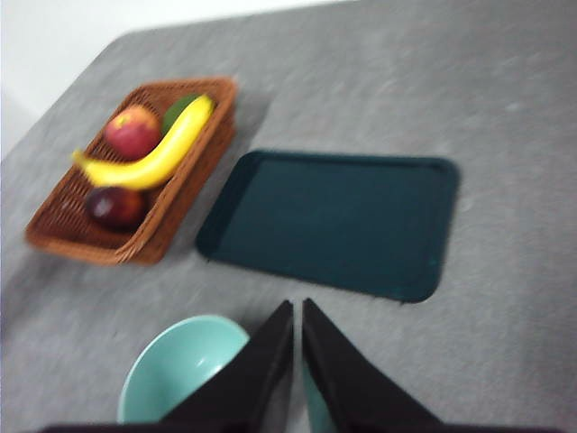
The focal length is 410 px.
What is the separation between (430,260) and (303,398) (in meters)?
0.161

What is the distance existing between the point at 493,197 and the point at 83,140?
0.649 m

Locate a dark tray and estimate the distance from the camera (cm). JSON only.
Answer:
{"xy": [334, 220], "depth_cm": 42.8}

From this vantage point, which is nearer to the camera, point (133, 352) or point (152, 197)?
point (133, 352)

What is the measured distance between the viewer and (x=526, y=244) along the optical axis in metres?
0.350

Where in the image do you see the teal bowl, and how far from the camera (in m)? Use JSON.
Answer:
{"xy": [180, 366], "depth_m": 0.367}

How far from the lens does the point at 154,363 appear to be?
13.76 inches

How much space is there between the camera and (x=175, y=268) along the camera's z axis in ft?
1.524

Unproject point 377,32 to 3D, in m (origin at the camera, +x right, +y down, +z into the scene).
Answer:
(0.121, -0.271, 0.604)

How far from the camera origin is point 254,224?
462 millimetres

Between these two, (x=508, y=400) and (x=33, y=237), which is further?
(x=33, y=237)

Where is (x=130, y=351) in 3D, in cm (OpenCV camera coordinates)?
(-17.0, 14.0, 41.9)

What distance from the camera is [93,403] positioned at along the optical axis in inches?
15.66

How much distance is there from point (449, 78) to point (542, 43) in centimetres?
11.0

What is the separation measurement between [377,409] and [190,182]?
0.453 meters

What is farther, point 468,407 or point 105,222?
point 105,222

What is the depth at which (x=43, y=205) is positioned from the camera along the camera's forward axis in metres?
0.512

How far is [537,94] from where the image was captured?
438 millimetres

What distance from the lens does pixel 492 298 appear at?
333mm
